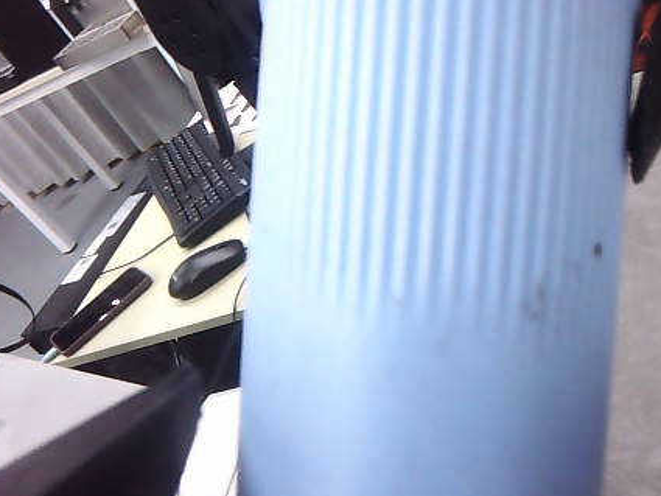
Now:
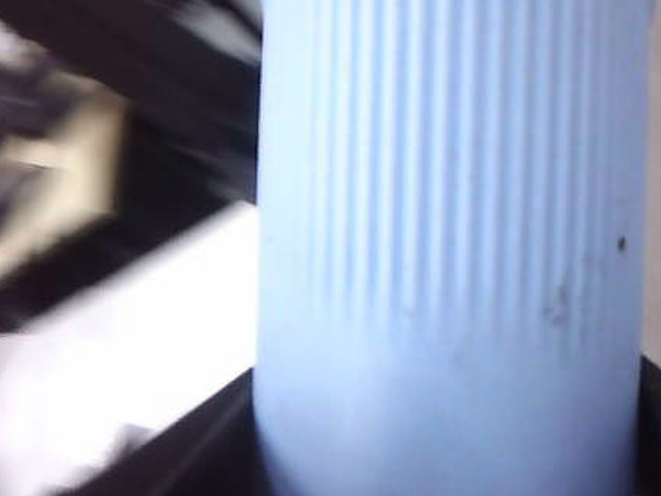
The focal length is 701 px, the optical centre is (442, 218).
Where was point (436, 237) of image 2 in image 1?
moved
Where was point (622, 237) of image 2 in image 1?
moved
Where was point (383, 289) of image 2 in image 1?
moved
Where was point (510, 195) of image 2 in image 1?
moved
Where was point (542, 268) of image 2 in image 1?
moved
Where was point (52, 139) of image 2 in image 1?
hidden
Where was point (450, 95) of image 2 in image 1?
moved
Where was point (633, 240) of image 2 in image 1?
moved
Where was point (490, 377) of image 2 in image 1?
moved
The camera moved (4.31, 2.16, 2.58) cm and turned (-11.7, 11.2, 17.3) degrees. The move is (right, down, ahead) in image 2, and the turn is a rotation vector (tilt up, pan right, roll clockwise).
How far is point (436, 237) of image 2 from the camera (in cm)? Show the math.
Match in image 1: it moved, so can't triangulate
Estimated depth ≈ 8.4 cm
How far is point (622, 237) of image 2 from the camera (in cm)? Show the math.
Match in image 1: it moved, so can't triangulate
Estimated depth ≈ 9.4 cm
